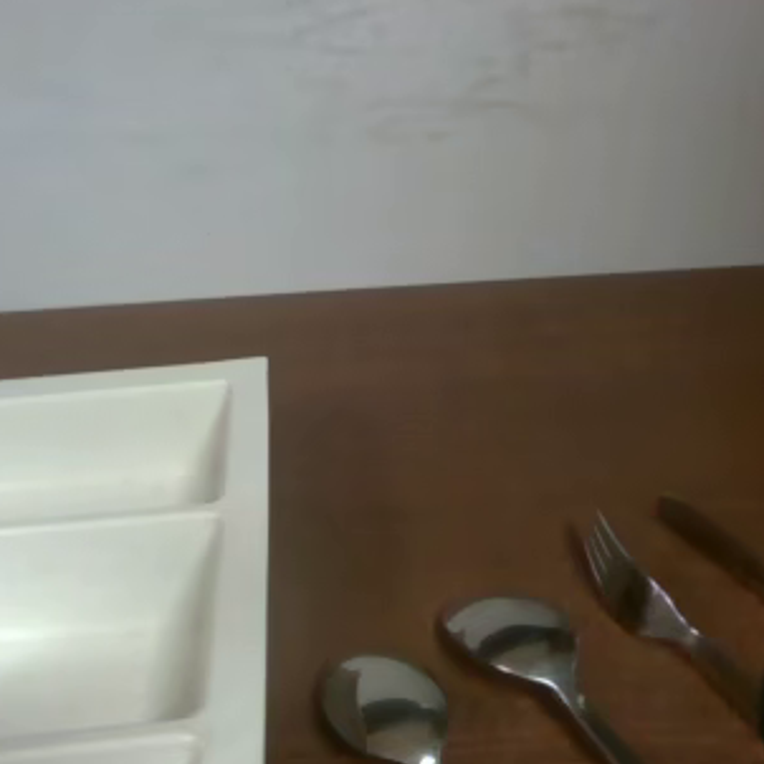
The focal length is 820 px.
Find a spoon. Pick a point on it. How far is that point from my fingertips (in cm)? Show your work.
Where the fingertips would meet: at (357, 662), depth ≈ 9.5 cm
Spoon: at (380, 694), depth ≈ 29.8 cm
Forward = object depth - fingertip depth = 29.8 - 9.5 = 20.3 cm
Right of the fingertips ≈ 0.8 cm
Down from the fingertips ≈ 8.6 cm
Distance = √(forward² + right² + down²) = √(20.3² + 0.8² + 8.6²) = 22.1 cm
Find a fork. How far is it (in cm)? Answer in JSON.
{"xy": [646, 613], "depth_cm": 32.3}
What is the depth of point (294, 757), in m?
0.279
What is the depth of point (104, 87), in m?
0.546
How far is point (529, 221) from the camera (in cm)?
60.5
